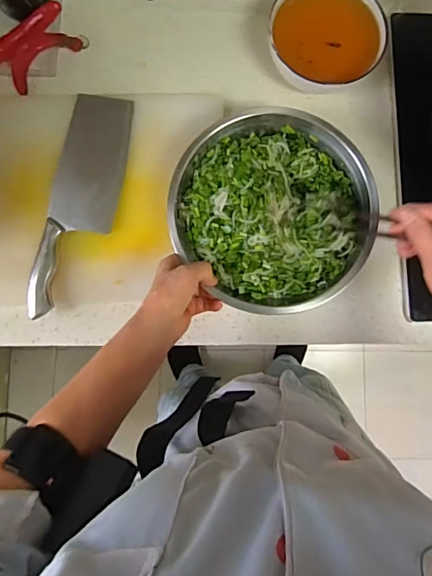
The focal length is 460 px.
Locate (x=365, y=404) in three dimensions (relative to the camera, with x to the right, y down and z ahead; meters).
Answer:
(0.455, 0.335, 1.422)

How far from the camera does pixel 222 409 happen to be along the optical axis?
45.7 centimetres

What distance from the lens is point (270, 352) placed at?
141.1 cm

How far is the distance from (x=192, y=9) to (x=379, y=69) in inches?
11.37

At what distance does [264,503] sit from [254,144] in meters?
0.40

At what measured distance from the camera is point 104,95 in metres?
0.60

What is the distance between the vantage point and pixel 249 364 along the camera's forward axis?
1409 mm

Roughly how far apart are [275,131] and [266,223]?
0.418 ft

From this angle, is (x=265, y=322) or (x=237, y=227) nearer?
(x=237, y=227)

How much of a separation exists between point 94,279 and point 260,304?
0.23 meters

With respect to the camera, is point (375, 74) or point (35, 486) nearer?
point (35, 486)

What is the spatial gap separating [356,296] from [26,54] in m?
0.55

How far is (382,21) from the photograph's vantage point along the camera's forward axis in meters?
0.53

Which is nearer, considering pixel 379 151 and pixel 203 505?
pixel 203 505

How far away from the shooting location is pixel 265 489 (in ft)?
0.92

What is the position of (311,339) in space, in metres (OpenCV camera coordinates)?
(0.129, 0.062, 0.616)

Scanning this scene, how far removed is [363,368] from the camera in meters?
1.42

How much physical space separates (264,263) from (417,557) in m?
0.33

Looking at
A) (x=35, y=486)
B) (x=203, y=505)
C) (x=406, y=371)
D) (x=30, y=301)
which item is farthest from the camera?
(x=406, y=371)

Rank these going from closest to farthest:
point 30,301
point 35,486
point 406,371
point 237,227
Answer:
point 35,486 → point 237,227 → point 30,301 → point 406,371

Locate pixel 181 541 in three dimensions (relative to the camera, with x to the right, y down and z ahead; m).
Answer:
(-0.015, 0.120, 0.253)

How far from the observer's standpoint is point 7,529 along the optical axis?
351 millimetres

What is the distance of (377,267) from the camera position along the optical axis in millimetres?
605
